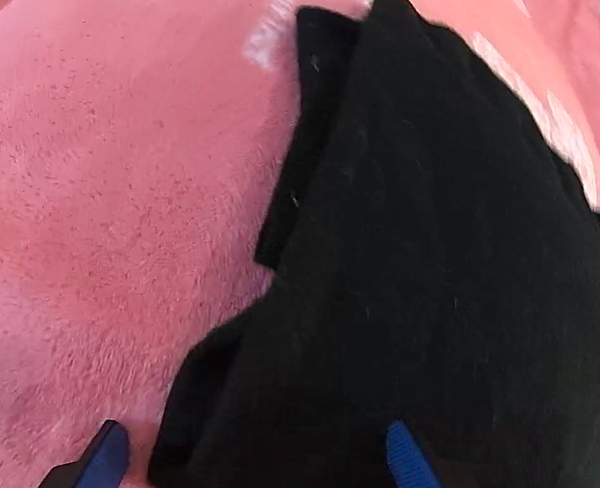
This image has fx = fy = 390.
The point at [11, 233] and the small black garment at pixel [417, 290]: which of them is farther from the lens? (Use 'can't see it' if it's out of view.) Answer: the small black garment at pixel [417, 290]
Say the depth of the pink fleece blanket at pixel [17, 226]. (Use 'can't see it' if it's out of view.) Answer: It's roughly 103 millimetres from the lens.
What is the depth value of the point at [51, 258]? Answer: Maybe 104 millimetres.
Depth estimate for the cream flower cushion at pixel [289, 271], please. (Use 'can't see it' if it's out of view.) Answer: can't see it
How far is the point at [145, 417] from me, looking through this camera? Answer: I'd say 100 millimetres.
